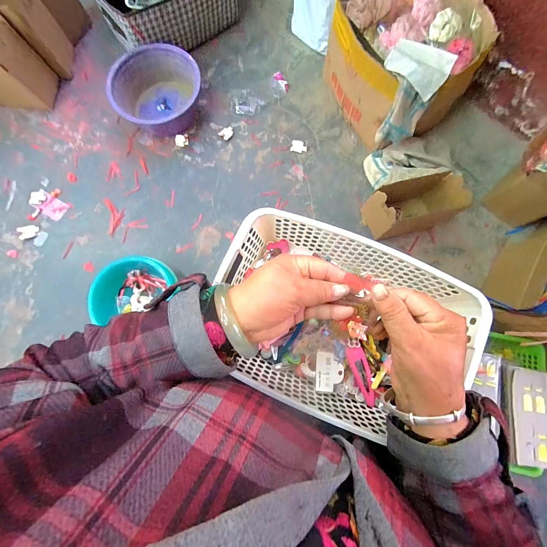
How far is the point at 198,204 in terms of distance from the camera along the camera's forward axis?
86.3 cm

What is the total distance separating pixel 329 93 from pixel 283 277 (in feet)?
3.175

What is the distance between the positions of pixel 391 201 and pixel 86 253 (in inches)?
35.84

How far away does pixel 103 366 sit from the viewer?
233mm

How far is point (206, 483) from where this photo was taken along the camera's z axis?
16.1 cm

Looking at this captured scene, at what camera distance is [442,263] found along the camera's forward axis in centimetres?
83.5

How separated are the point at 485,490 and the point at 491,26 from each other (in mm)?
1026

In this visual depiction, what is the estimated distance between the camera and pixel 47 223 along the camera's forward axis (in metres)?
0.866

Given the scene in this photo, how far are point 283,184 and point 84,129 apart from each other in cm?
72.4

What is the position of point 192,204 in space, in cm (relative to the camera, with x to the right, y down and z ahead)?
(-26.3, -22.3, 86.2)

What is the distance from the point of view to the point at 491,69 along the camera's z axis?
2.743ft

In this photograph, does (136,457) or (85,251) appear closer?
(136,457)

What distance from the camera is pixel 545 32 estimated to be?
2.351 ft

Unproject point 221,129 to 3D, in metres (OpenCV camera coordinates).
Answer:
(-0.177, -0.493, 0.912)

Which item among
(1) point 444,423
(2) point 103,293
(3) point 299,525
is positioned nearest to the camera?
(3) point 299,525

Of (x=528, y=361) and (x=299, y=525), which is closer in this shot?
(x=299, y=525)

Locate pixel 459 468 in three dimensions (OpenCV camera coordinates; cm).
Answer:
(14.2, 14.9, 20.3)

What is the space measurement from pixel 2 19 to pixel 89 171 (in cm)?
42.8

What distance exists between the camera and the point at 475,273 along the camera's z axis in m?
0.821

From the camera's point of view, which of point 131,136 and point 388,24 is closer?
point 388,24

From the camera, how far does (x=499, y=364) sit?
67.1 cm

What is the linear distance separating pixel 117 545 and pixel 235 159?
3.058 ft

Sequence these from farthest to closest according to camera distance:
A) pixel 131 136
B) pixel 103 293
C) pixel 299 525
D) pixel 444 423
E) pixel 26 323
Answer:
pixel 131 136 > pixel 26 323 > pixel 103 293 > pixel 444 423 > pixel 299 525
